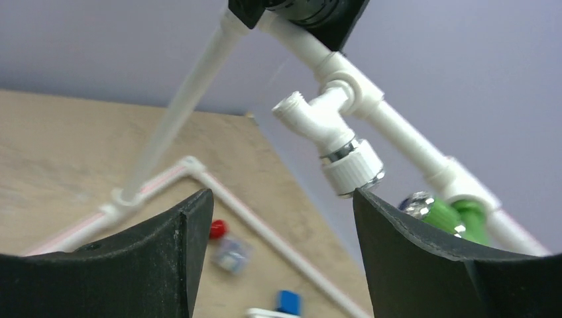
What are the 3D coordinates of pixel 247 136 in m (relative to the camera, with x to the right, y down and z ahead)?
(-0.116, -0.083, 0.859)

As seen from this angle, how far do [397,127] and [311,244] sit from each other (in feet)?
1.64

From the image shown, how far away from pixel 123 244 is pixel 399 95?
2.376 ft

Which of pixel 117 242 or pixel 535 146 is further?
pixel 535 146

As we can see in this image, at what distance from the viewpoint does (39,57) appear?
492mm

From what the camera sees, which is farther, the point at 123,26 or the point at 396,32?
the point at 396,32

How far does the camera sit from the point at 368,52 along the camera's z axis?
740 mm

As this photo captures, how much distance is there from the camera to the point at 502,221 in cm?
26.7

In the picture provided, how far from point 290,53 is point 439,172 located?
71.4cm

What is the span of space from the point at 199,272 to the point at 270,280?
0.46 meters

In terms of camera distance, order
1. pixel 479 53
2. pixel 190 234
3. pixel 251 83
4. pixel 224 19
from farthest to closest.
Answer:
pixel 251 83
pixel 479 53
pixel 224 19
pixel 190 234

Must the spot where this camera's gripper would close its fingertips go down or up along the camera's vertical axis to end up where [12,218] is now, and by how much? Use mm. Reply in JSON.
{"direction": "down", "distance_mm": 54}

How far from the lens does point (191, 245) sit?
4.49 inches

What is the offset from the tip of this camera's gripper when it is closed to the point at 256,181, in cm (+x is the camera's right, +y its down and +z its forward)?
(-7.4, 2.9, 59.0)

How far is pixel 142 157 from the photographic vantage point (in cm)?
37.7

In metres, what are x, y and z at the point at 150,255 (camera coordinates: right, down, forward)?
(-0.039, 0.026, 0.081)

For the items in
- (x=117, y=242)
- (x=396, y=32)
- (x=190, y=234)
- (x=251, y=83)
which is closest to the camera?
(x=117, y=242)

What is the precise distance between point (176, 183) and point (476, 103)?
0.64m

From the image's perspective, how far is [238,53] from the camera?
754 mm

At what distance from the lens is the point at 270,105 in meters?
0.94

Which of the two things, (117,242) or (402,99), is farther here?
(402,99)

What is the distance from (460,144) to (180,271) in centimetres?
67.8

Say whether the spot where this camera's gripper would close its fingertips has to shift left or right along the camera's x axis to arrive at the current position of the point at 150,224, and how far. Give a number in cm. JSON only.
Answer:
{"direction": "left", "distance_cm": 4.4}

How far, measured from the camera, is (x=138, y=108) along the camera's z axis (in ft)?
2.11

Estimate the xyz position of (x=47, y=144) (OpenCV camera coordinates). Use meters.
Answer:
(-0.382, -0.032, 0.454)

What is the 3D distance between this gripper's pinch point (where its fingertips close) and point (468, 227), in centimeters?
16.1

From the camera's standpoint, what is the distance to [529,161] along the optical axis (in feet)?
1.83
